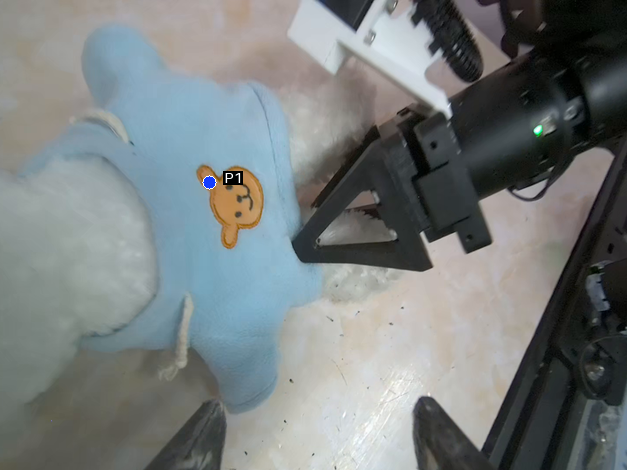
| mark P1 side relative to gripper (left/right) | left |
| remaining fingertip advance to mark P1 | 73 mm |
